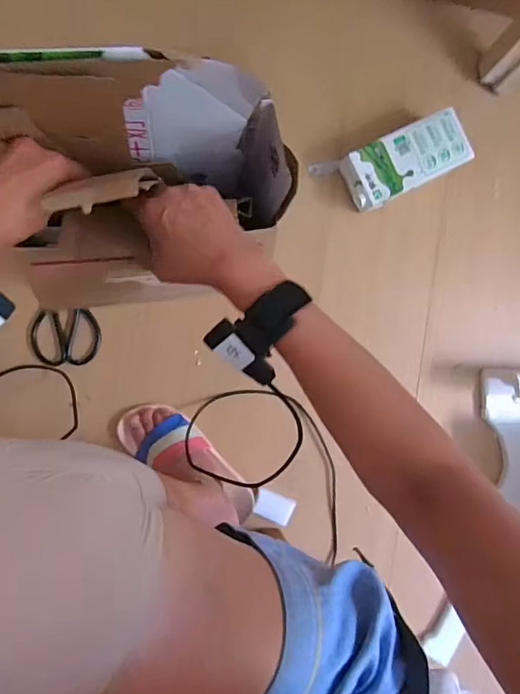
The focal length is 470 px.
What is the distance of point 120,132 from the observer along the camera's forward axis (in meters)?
0.39

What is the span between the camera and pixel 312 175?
0.79 m

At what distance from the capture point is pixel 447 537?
310 millimetres

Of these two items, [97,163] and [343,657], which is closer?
[343,657]

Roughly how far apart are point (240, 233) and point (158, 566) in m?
0.28

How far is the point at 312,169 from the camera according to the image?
0.79 meters

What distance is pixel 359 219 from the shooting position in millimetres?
796

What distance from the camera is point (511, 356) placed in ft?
2.77

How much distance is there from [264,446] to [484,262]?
0.50m

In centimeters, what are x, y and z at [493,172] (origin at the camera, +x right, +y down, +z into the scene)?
(41.5, -31.1, 84.0)

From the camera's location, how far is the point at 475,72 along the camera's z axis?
81.9cm

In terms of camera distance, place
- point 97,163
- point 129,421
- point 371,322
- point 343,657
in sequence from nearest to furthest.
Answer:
1. point 343,657
2. point 97,163
3. point 129,421
4. point 371,322

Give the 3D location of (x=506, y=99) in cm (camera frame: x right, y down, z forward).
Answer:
(43.0, -43.2, 81.7)

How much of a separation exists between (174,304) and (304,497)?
0.38 m

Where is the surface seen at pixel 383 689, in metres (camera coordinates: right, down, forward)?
(0.097, 0.267, 0.385)

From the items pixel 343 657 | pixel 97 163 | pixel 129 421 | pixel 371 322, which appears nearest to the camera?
pixel 343 657

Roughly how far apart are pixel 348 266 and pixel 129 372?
40.1 centimetres

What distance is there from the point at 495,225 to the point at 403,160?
21.7cm

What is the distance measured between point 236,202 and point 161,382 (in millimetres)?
364

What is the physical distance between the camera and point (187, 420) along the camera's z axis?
0.74 meters

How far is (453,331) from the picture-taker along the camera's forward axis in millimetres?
834

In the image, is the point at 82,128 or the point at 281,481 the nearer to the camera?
the point at 82,128
